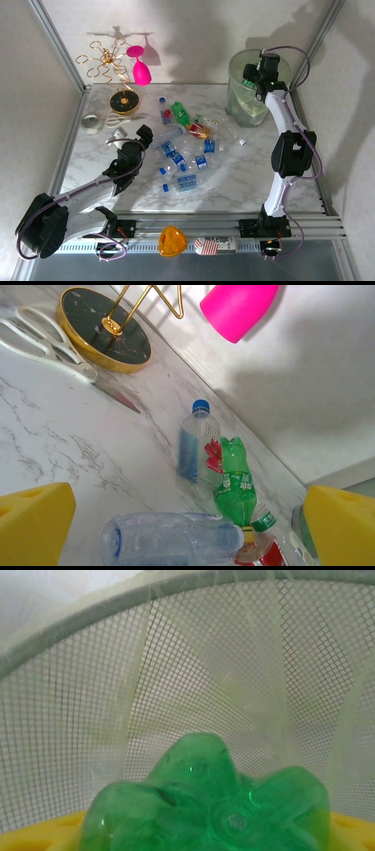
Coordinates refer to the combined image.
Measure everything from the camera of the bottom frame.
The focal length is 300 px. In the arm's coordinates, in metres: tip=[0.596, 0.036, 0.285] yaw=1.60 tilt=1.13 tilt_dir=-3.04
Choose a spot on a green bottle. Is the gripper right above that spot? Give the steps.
Green bottle: pixel (210, 825)
Where the gripper would land: (207, 824)
Error right in the picture ~ 0.004 m
Error up in the picture ~ -0.009 m
Picture right, in the arm's axes = (cos(yaw), sin(yaw)) = (cos(1.60), sin(1.60)) = (-0.029, 1.000)
Picture up, in the arm's axes = (-sin(yaw), cos(yaw)) = (-1.000, -0.029)
Move = error right * picture right + error up * picture up = 0.004 * (-0.029, 1.000) + (-0.009) * (-1.000, -0.029) = (0.009, 0.004) m
Goal = tip + move = (0.596, 0.036) + (0.009, 0.004) = (0.605, 0.040) m
Length of the move = sqrt(0.009**2 + 0.004**2) = 0.010 m
Lined up (within 0.02 m)? 0.010 < 0.02, so yes
